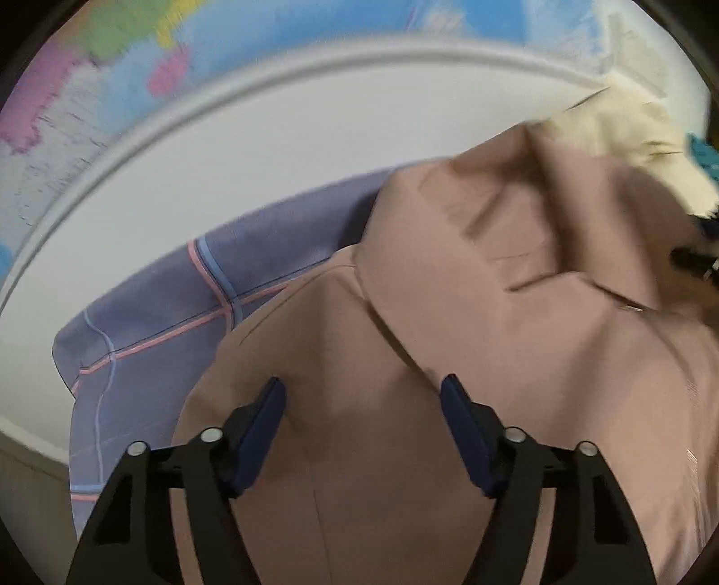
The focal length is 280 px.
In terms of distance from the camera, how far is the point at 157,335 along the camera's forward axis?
22.0cm

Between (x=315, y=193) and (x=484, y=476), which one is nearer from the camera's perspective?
(x=484, y=476)

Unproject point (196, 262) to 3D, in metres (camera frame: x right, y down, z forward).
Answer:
(-0.138, -0.036, 0.203)

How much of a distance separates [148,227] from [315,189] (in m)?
0.14

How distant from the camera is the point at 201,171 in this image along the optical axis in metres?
0.16

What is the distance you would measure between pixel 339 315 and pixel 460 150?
0.17m

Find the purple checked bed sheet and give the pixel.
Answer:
(179, 316)

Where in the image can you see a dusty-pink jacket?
[472,316]

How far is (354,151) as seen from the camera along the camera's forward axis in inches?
7.18

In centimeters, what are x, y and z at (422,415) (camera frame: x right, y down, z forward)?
(2.9, 5.2, 12.1)

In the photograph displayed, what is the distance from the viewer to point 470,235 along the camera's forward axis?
173mm

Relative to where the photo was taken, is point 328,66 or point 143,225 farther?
point 143,225

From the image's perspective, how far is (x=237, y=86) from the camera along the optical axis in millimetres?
124

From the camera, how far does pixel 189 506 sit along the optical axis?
4.2 centimetres

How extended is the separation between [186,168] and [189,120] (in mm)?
37

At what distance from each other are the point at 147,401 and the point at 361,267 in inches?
8.37

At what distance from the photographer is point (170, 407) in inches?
6.74

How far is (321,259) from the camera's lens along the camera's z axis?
0.22 meters

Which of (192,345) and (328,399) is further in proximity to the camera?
(192,345)
